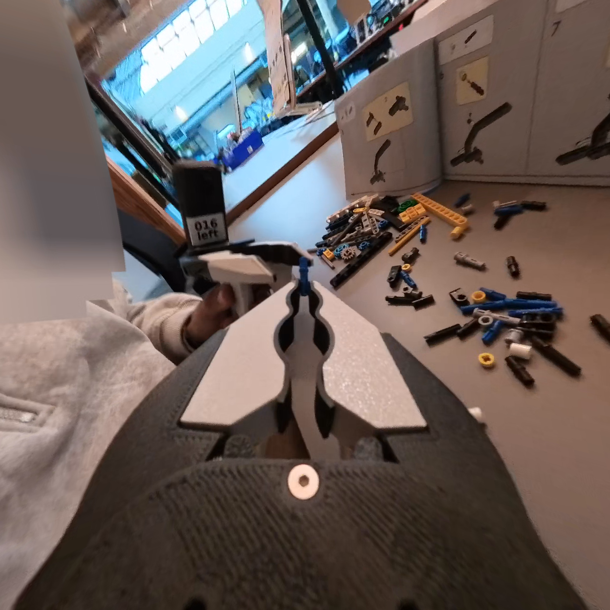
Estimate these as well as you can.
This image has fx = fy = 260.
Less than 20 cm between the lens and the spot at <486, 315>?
yes
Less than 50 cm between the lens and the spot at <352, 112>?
yes
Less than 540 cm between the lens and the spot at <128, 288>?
yes
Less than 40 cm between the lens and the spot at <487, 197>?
yes
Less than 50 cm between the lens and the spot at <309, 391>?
yes
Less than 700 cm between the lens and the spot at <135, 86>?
yes
